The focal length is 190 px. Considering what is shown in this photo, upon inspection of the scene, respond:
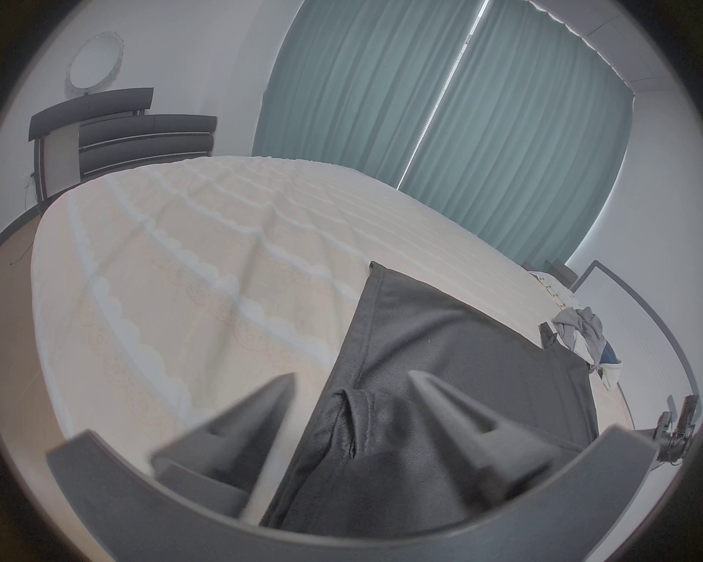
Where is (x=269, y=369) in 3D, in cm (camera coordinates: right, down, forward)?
(-4.9, 5.3, 10.4)

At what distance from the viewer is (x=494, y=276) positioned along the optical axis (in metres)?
0.501

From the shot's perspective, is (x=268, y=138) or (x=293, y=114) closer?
(x=293, y=114)

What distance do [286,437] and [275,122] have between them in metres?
2.334

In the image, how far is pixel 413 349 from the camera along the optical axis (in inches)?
6.06

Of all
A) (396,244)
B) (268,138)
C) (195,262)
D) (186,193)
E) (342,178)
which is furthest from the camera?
(268,138)

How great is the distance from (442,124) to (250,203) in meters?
1.609

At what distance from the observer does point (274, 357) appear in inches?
4.38

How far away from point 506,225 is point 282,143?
2216 millimetres

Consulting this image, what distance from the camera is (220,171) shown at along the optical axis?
30.8 centimetres

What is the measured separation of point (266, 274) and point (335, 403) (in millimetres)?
119

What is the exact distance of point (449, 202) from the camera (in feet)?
4.461

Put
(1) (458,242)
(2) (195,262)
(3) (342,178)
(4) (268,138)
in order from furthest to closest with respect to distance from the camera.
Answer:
(4) (268,138)
(3) (342,178)
(1) (458,242)
(2) (195,262)

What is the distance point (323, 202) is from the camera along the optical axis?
371 millimetres

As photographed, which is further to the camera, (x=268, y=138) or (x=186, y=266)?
(x=268, y=138)

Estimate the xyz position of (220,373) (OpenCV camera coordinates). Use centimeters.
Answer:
(-7.4, 5.2, 8.9)

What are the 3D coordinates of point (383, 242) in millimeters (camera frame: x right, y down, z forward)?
(57, -68, 322)

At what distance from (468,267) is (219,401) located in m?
0.516

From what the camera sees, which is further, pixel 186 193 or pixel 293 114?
pixel 293 114

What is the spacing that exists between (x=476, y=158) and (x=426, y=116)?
1.651 ft

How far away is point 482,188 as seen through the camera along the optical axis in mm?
1215

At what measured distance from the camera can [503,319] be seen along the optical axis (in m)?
0.292

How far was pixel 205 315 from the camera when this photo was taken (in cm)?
10.8
